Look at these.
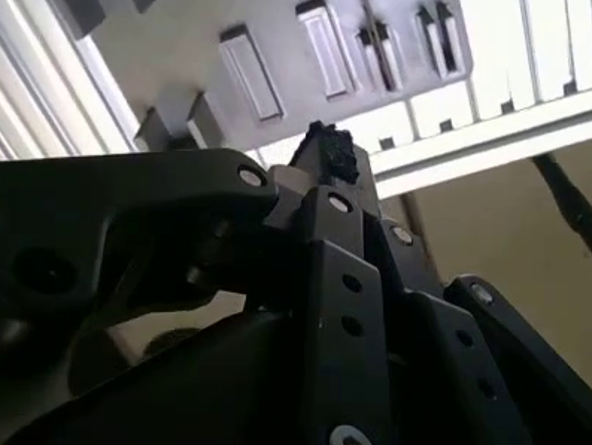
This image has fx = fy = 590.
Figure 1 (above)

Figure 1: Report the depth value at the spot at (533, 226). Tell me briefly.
Depth: 135.7 centimeters.
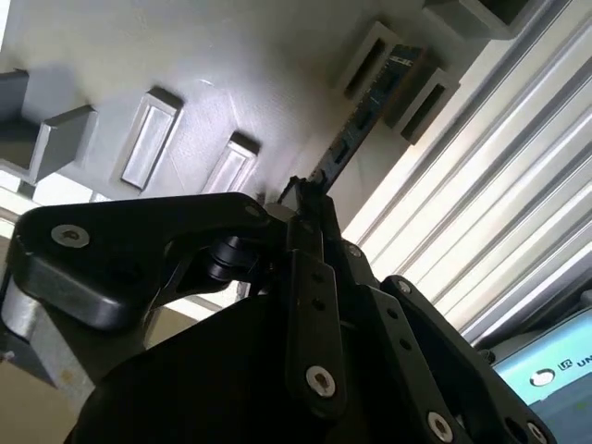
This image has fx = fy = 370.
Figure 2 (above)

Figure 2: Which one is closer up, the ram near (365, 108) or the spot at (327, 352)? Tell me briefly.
The spot at (327, 352) sits closer.
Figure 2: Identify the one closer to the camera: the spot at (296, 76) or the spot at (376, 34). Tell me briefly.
Going with the spot at (376, 34).
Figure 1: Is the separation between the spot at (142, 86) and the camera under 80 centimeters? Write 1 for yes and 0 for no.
1
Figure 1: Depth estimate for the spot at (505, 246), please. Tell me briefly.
About 139.1 centimeters from the camera.
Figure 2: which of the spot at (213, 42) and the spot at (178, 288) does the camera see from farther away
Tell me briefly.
The spot at (213, 42) is further away.
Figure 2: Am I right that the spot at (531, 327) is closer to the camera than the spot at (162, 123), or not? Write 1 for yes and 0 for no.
0
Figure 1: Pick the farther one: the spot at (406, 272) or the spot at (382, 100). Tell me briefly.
That would be the spot at (382, 100).
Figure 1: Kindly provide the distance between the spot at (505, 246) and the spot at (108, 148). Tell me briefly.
Roughly 118.2 centimeters in a straight line.
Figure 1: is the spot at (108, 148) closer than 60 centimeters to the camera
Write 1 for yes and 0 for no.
1
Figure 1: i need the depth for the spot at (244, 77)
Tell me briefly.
34.4 centimeters or so.
